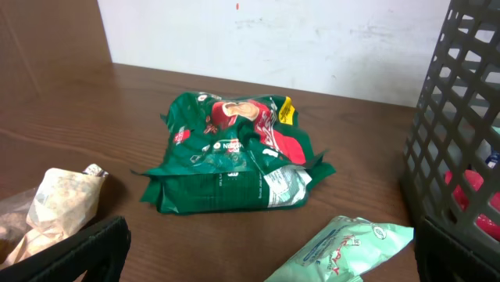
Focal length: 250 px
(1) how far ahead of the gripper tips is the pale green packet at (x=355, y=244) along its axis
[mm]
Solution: 84 mm
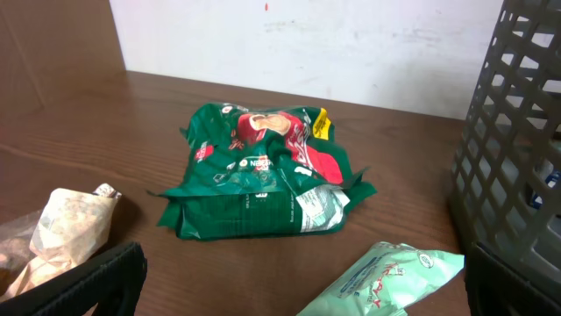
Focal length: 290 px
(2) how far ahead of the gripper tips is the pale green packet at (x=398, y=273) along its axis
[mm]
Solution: 84 mm
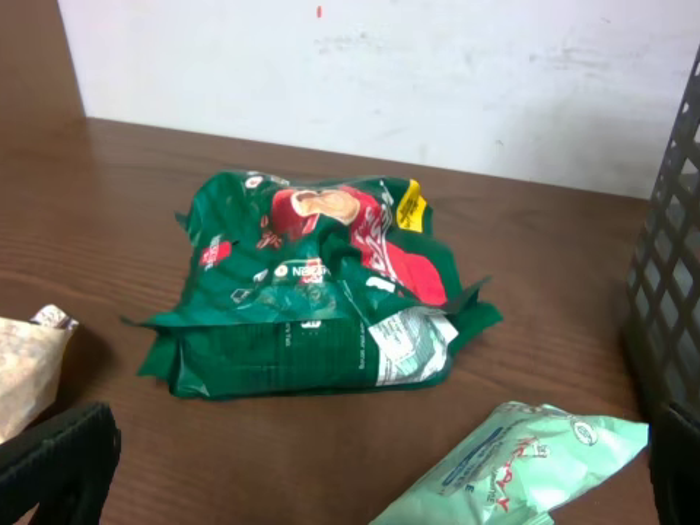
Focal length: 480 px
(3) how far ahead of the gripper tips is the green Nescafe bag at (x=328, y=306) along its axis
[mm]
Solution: 166 mm
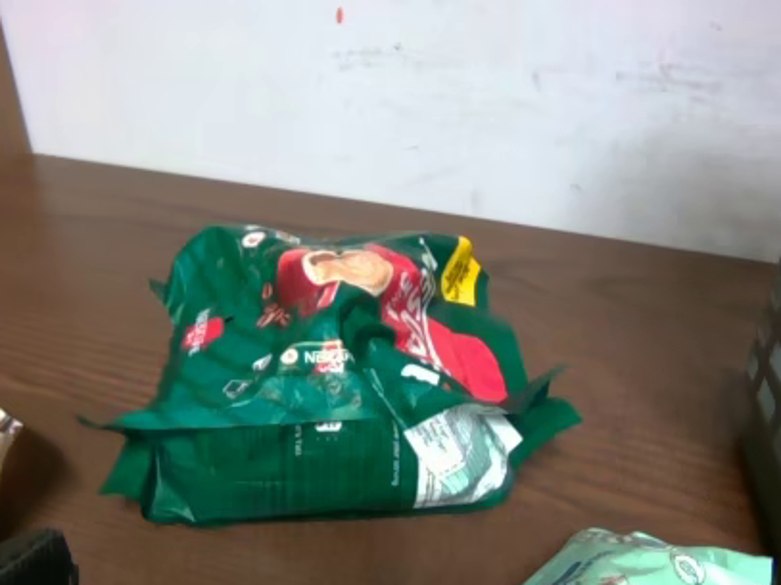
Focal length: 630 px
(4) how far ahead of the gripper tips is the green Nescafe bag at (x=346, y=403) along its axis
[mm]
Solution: 165 mm
